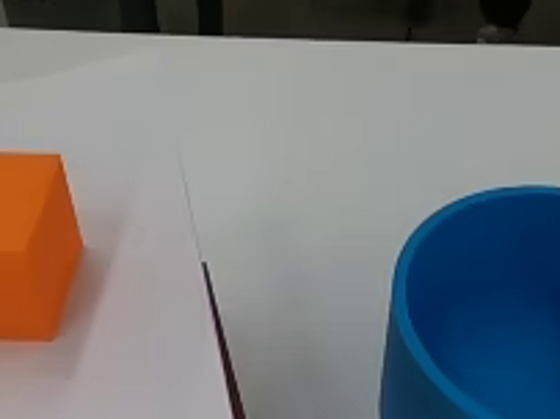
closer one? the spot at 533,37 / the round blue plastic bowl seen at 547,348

The round blue plastic bowl seen at 547,348

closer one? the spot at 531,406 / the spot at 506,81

The spot at 531,406

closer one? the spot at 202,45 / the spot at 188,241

The spot at 188,241

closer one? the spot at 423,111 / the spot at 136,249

The spot at 136,249

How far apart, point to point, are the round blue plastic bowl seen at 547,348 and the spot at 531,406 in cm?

4.1 cm

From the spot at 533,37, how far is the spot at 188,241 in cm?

208.4 cm

